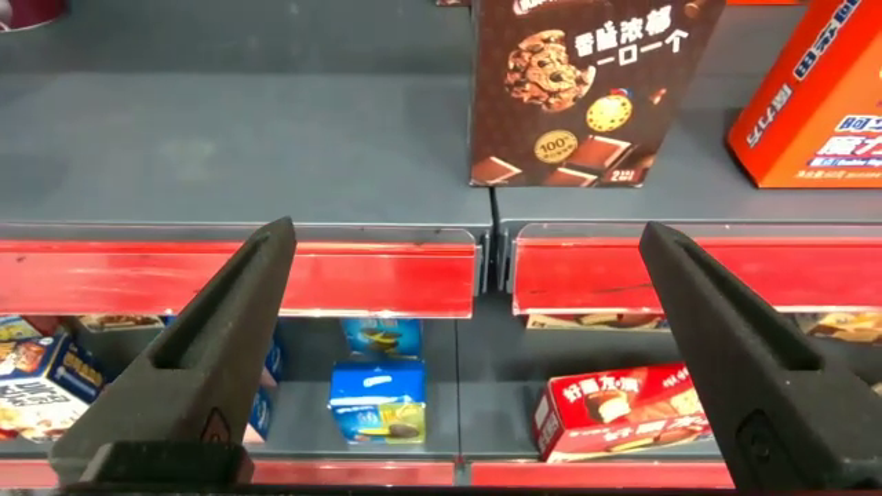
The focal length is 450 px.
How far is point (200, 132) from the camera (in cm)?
27.0
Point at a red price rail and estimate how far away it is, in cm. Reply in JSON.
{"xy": [809, 266], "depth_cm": 21.7}
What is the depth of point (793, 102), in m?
0.206
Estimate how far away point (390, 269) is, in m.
0.220
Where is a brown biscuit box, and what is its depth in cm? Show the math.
Position in the image: (589, 61)
Opposite edges: (474, 93), (682, 93)
Size in pixels = 682 - 474 = 208 px
Actual size ~ 8.9 cm
Distance from the camera = focal length * actual size / size in pixels = 450 * 8.9 / 208 = 19.3 cm
